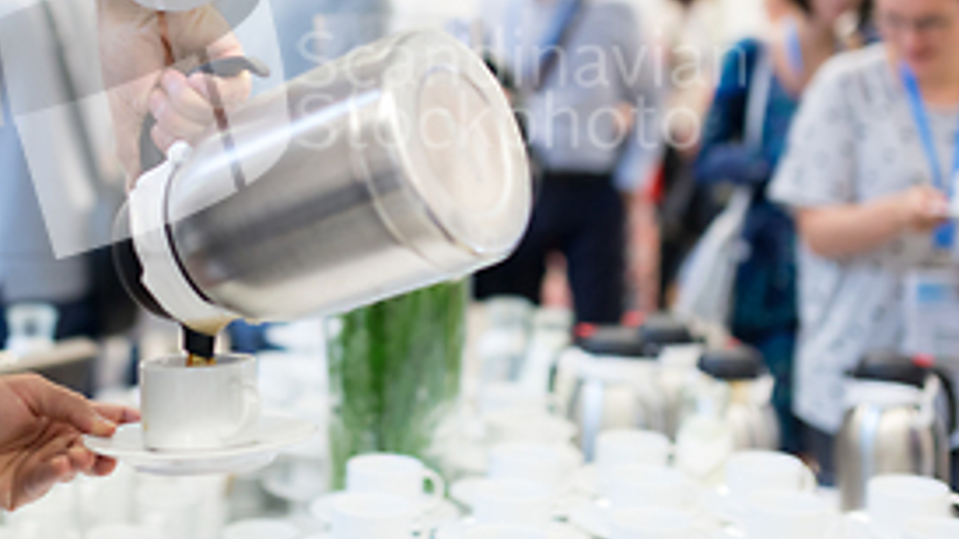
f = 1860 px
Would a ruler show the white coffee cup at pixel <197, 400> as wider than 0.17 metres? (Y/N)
N
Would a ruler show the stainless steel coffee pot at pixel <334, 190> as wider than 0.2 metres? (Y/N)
N
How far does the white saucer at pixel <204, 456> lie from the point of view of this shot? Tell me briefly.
I'd estimate 1.21 metres.
